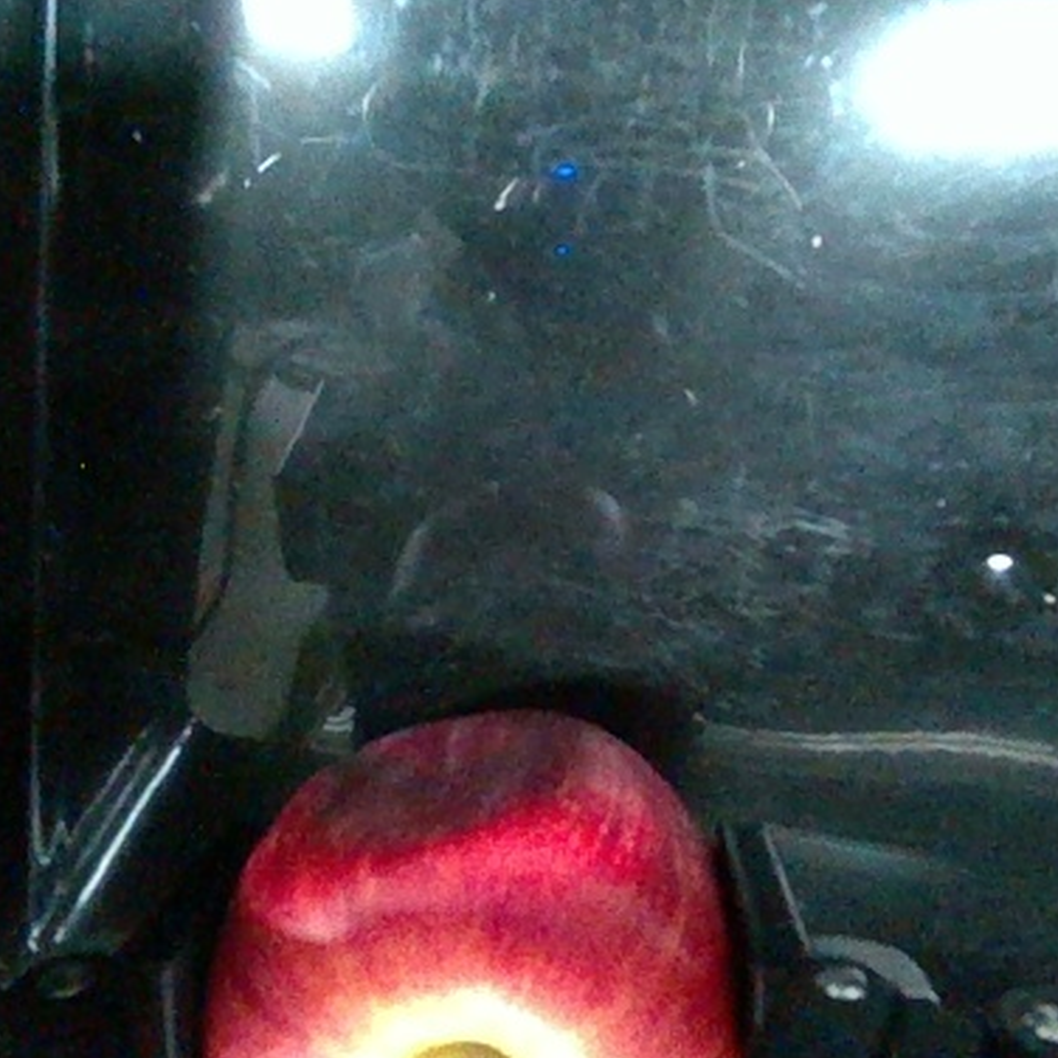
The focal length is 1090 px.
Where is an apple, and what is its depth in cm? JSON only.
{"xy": [474, 963], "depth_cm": 11.7}
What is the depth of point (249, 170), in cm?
15.4
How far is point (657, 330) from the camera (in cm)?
15.9
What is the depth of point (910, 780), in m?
0.181
